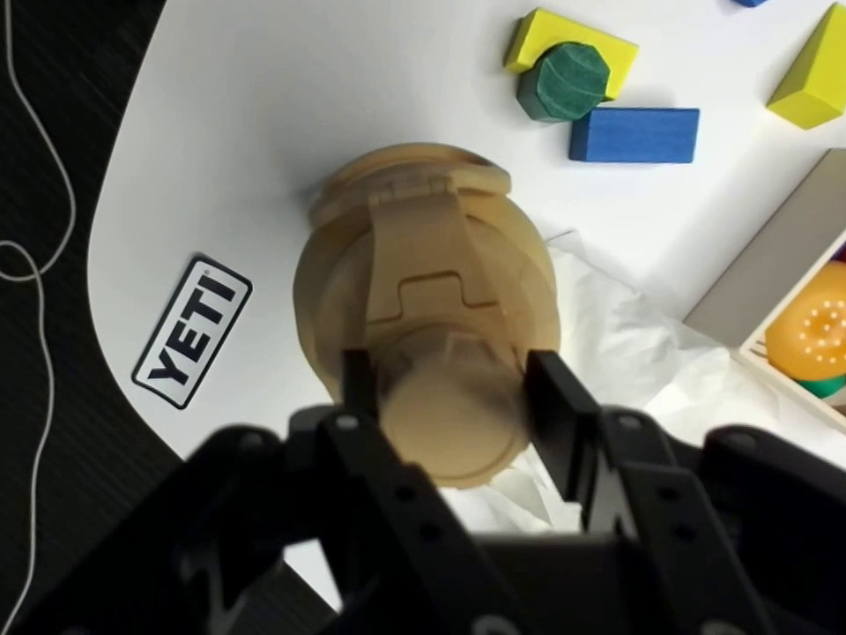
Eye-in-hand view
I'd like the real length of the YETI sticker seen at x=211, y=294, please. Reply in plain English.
Based on the photo, the length of the YETI sticker seen at x=211, y=294 is estimated at 101mm.

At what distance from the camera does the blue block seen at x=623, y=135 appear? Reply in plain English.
The distance between the lens and the blue block seen at x=623, y=135 is 358mm.

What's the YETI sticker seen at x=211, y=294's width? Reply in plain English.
In reality, the YETI sticker seen at x=211, y=294 is 43mm wide.

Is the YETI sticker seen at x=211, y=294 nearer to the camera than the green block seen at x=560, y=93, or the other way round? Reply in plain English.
In the depth comparison of the green block seen at x=560, y=93 and the YETI sticker seen at x=211, y=294, the closer one is the green block.

